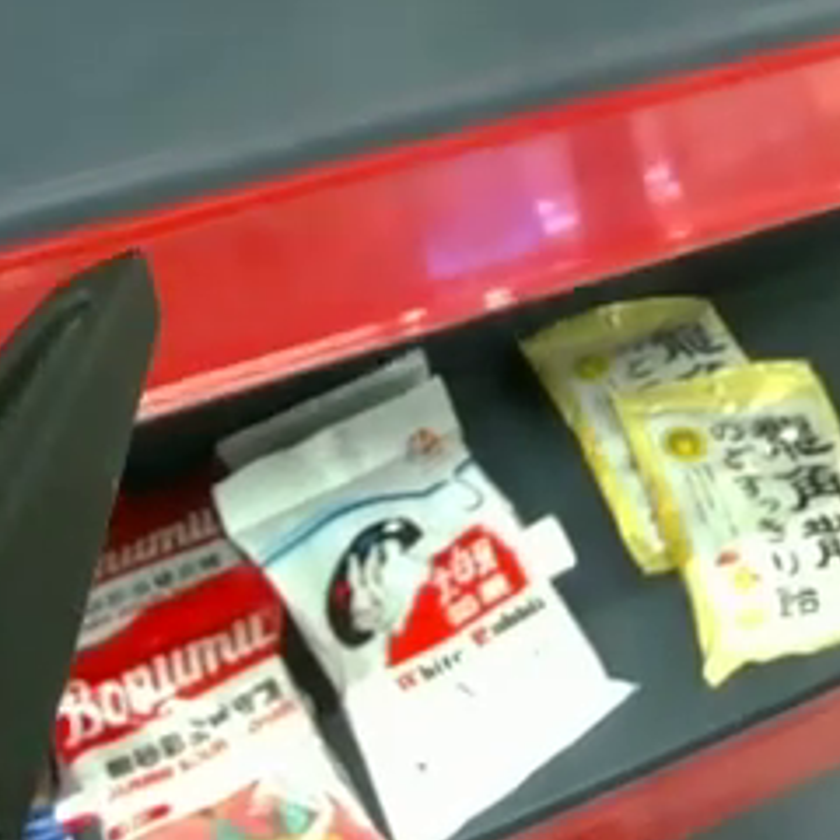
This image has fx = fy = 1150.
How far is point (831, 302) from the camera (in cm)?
79.5
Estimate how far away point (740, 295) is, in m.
0.799
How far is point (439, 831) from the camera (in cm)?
55.4
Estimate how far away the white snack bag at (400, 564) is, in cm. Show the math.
Real size ≈ 20.9 cm
Opposite edges: (326, 431), (521, 779)
Size in pixels = √((521 − 326)² + (779 − 431)²) = 399 px
Depth = focal length × real size / size in pixels = 1150 × 20.9 / 399 = 60.2 cm
